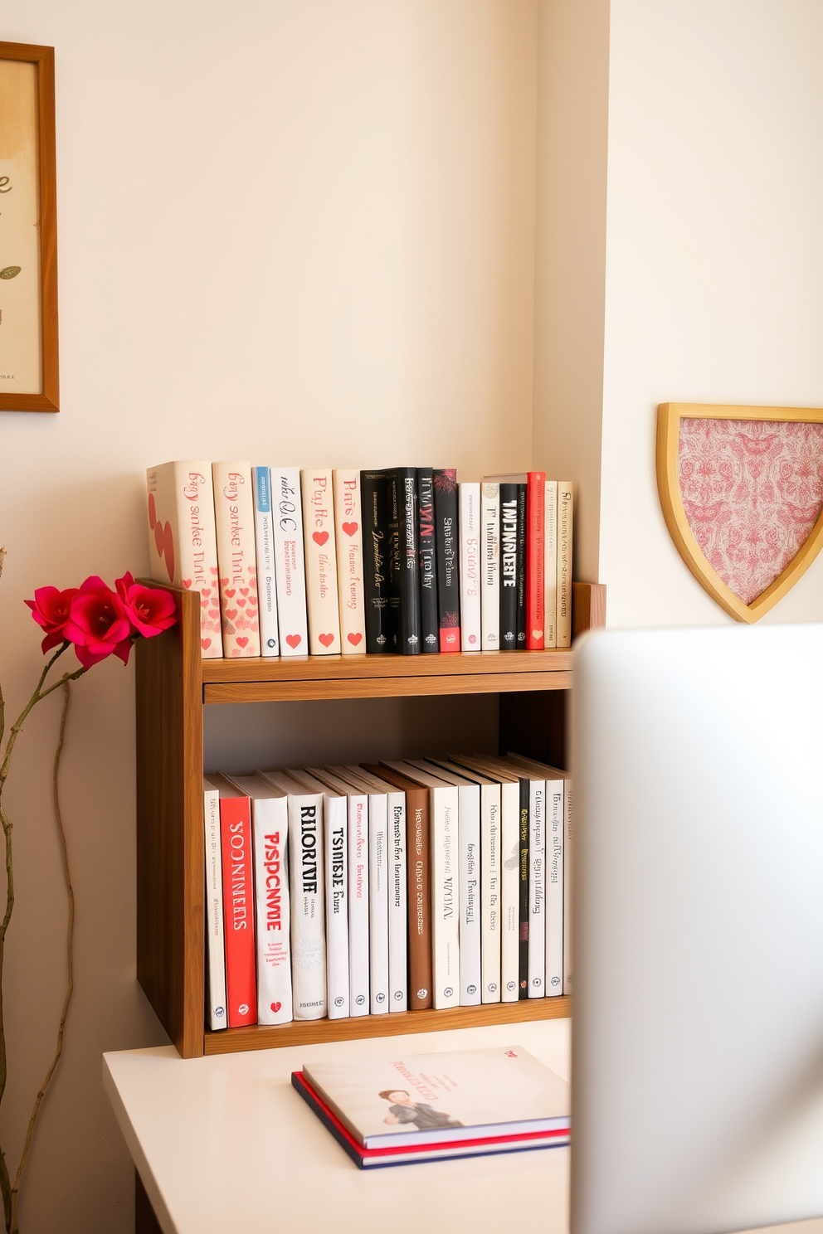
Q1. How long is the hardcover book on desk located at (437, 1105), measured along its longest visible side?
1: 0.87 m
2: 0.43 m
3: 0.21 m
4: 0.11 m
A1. 3

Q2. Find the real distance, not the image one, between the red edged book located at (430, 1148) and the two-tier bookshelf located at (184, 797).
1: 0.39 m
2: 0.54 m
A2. 1

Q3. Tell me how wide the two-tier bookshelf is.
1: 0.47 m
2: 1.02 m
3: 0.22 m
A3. 1

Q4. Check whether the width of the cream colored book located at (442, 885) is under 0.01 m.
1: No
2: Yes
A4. 1

